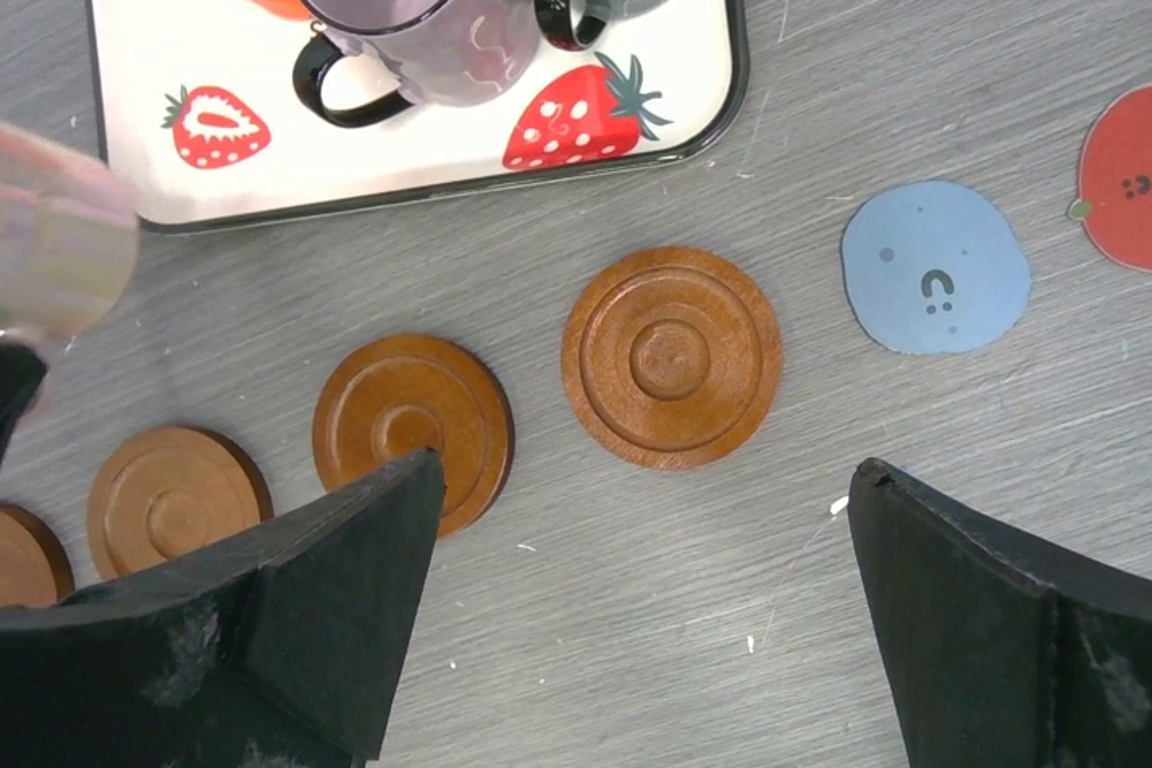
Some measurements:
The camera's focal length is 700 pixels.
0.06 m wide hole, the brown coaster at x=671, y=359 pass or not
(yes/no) no
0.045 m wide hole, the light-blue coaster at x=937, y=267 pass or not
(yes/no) no
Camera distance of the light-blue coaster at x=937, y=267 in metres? The distance between the lens and the light-blue coaster at x=937, y=267 is 0.334 m.
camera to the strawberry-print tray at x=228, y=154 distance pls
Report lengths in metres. The range from the camera to the strawberry-print tray at x=228, y=154 is 0.384 m.
